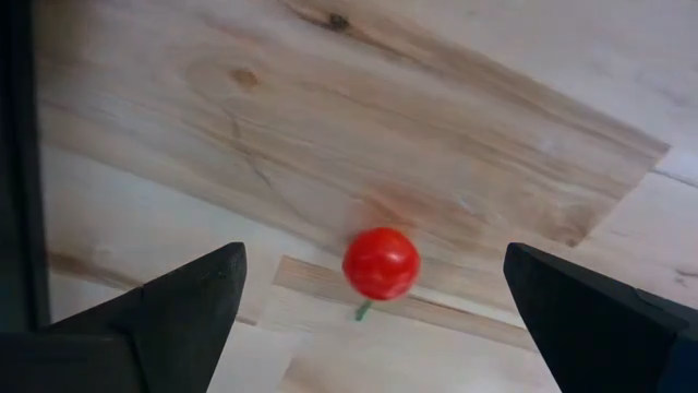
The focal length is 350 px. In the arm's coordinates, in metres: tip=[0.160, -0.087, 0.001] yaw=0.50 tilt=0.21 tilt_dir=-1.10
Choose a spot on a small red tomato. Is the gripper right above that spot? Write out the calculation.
Small red tomato: pixel (382, 257)
Where the gripper would land: (384, 261)
Gap right in the image: about 0.000 m
Gap up in the image: about 0.001 m
Image right, in the arm's axes = (cos(yaw), sin(yaw)) = (cos(0.50), sin(0.50)) = (0.878, 0.479)
Image up, in the arm's axes = (-sin(yaw), cos(yaw)) = (-0.479, 0.878)
Move = gap right * image right + gap up * image up = 0.000 * (0.878, 0.479) + 0.001 * (-0.479, 0.878) = (0.000, 0.001) m
Goal = tip + move = (0.160, -0.087) + (0.000, 0.001) = (0.160, -0.086) m
Distance to move = sqrt(0.000^2 + 0.001^2) = 0.001 m
Lined up (within 0.02 m)? 0.001 < 0.02, so yes
